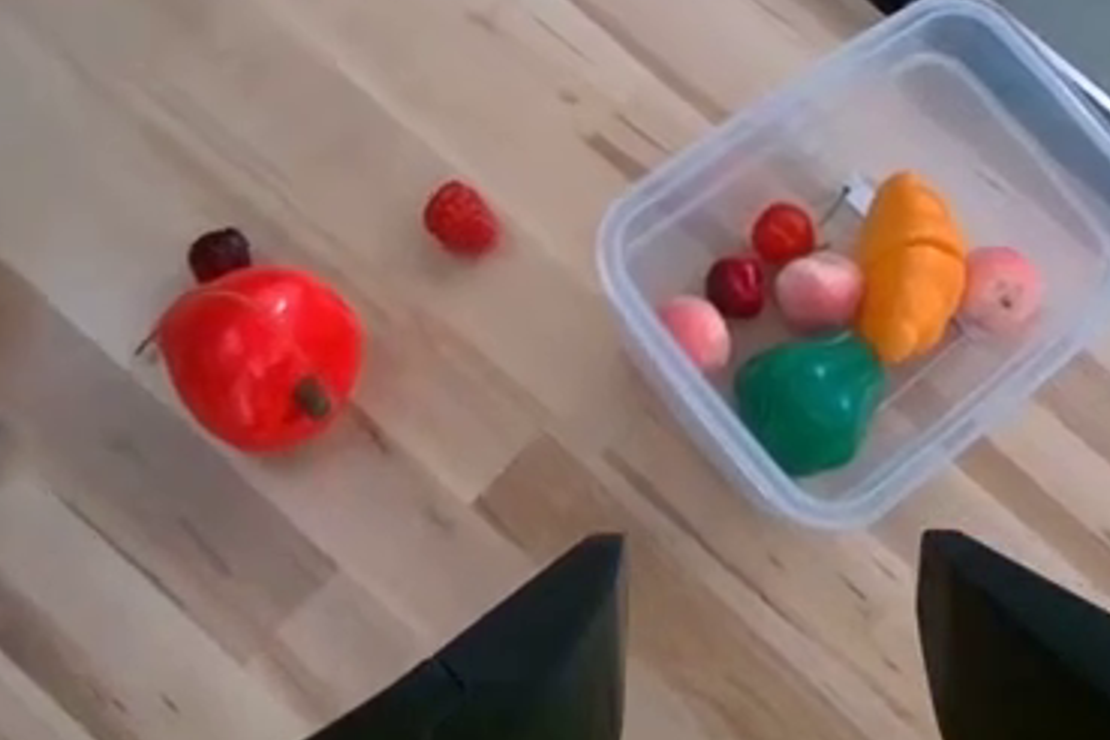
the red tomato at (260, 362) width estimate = 2.3 inches
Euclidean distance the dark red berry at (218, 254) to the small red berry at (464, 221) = 3.3 inches
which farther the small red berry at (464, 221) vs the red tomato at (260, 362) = The small red berry
